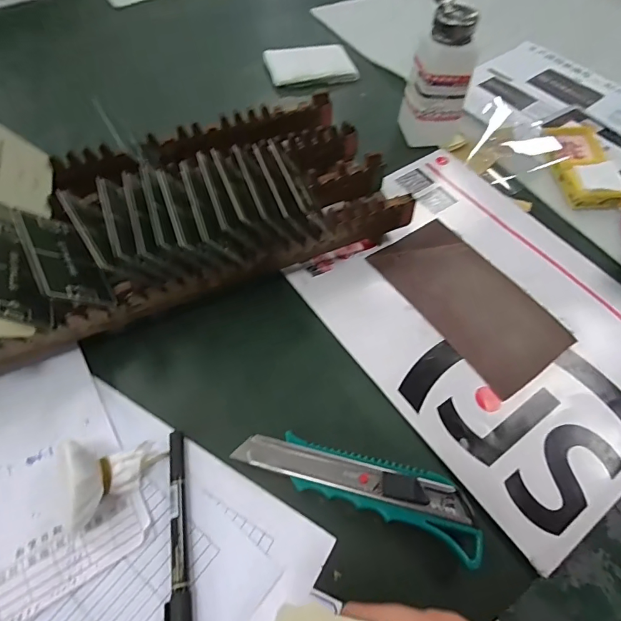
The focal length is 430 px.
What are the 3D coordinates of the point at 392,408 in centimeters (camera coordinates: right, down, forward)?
(6.0, 7.2, 31.8)

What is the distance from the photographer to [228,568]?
261mm

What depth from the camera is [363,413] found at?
314 mm

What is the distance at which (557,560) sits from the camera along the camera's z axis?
262 millimetres

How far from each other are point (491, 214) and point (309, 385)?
0.254 metres

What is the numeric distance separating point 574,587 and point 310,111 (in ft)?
3.276

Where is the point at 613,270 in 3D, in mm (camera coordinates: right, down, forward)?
(277, -37, 396)

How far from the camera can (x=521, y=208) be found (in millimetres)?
433

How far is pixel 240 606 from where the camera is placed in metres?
0.252

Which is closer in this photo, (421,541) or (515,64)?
(421,541)

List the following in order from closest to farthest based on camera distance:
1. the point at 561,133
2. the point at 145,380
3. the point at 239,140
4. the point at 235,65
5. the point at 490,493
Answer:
the point at 490,493 → the point at 145,380 → the point at 239,140 → the point at 561,133 → the point at 235,65

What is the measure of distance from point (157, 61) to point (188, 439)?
508 mm

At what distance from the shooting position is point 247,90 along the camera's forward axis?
532 millimetres

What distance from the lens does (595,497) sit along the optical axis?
283 mm

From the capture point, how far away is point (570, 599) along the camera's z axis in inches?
33.09

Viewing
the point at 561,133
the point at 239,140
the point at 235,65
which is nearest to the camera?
the point at 239,140

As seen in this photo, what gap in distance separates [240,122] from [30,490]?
34.8 centimetres

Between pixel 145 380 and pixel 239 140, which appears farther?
pixel 239 140

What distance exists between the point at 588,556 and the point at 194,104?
110.5cm

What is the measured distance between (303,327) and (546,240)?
250 millimetres

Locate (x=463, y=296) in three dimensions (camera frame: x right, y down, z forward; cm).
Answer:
(12.7, -1.2, 36.0)

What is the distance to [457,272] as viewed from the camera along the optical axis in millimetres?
377

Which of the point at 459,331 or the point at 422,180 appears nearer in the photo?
the point at 459,331
